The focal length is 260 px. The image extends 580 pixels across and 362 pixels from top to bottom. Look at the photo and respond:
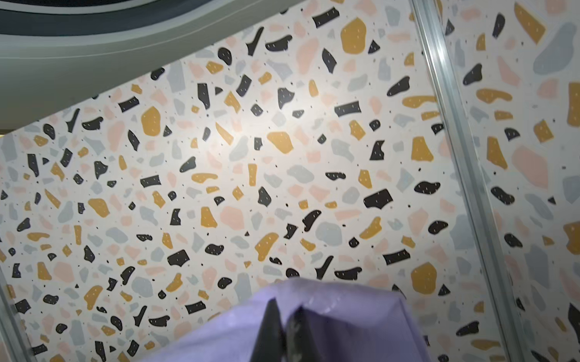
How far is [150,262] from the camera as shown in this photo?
2.138ft

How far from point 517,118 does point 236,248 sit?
0.560 metres

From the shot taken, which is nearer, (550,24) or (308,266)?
(550,24)

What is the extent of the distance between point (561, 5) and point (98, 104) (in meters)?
0.816

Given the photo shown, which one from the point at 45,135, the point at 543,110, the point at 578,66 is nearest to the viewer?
the point at 578,66

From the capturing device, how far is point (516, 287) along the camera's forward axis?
50.2cm

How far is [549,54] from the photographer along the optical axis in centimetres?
29.2

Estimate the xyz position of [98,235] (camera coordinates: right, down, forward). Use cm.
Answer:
(-48.9, 12.7, 65.7)

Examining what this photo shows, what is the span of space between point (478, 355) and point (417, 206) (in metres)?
0.327

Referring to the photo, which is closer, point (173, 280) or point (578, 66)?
point (578, 66)

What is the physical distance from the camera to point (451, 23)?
43.0 centimetres

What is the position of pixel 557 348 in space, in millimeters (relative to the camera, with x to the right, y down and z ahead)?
(434, 252, 446)

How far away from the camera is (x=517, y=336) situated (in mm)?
530

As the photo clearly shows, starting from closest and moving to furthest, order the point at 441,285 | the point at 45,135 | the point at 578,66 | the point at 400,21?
the point at 578,66 → the point at 400,21 → the point at 441,285 → the point at 45,135

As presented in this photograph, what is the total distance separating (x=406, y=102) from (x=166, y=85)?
1.714ft

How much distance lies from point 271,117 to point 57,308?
76.1 cm

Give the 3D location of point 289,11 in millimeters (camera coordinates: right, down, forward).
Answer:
(-1, -327, 509)

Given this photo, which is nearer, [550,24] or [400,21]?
[550,24]

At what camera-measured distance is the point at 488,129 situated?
43.4cm

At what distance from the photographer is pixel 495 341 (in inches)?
22.36

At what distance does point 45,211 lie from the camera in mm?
661

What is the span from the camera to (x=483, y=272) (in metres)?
0.545

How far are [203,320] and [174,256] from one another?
167mm
